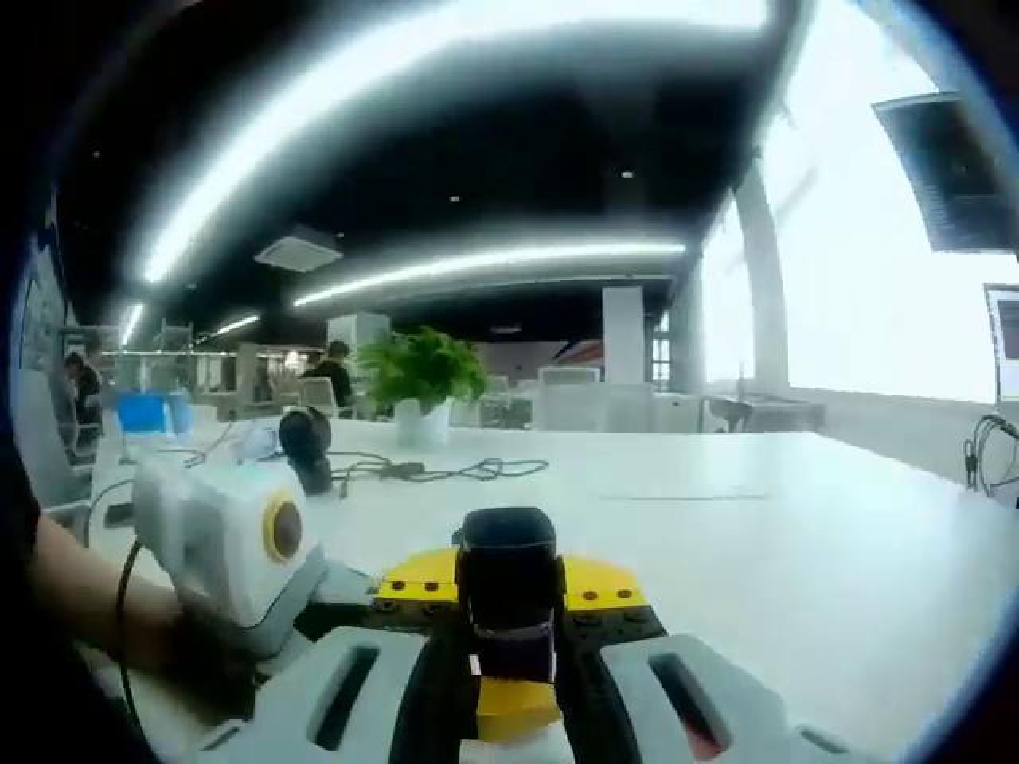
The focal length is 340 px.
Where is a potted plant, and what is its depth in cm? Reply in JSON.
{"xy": [419, 370], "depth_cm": 81.5}
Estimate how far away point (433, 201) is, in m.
2.813
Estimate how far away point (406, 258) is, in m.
3.903
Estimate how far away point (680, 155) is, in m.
2.085
